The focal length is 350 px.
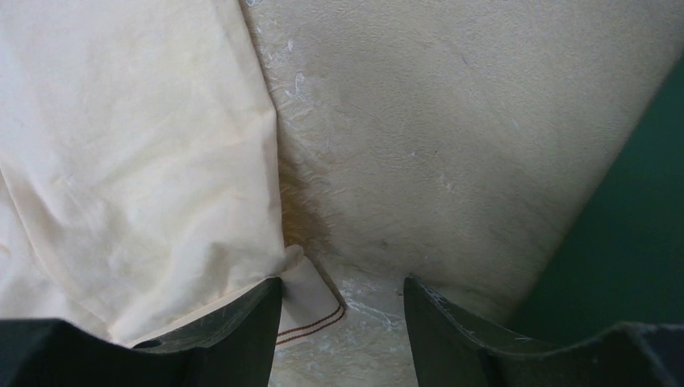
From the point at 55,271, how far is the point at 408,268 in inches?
6.26

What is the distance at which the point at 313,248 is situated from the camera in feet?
0.49

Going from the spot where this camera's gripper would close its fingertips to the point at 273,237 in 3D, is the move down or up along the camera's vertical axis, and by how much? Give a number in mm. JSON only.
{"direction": "up", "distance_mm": 20}

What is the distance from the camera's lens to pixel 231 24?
0.416ft

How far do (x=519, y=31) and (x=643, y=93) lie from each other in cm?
5.2

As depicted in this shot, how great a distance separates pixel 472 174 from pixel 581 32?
6.2 centimetres

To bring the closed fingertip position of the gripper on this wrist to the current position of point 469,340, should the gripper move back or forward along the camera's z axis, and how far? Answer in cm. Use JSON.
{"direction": "back", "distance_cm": 6.9}

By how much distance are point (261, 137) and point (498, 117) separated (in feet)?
0.30

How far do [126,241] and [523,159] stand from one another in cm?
17.0

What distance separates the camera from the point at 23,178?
0.480ft

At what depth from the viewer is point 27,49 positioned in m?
0.13

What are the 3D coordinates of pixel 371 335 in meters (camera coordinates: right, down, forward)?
(0.011, 0.064, 0.162)

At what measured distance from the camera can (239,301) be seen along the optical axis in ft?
0.34

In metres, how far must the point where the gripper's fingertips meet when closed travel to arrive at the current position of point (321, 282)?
0.01

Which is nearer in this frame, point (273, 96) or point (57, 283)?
point (273, 96)

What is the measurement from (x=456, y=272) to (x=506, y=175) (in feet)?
0.15

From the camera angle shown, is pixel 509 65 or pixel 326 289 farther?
pixel 326 289

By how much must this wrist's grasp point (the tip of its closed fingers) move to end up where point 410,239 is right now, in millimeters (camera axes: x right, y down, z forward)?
(29, -18, 2)

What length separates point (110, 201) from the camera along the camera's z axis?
147mm

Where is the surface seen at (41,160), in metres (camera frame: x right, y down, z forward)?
(-0.128, -0.015, 0.144)

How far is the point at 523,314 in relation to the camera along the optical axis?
146 mm

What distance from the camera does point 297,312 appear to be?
0.512 ft

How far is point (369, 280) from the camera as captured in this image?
0.505 feet

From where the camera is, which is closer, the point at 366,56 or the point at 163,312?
the point at 366,56

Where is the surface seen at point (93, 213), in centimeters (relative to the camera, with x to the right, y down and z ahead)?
(-10.9, 0.7, 14.9)
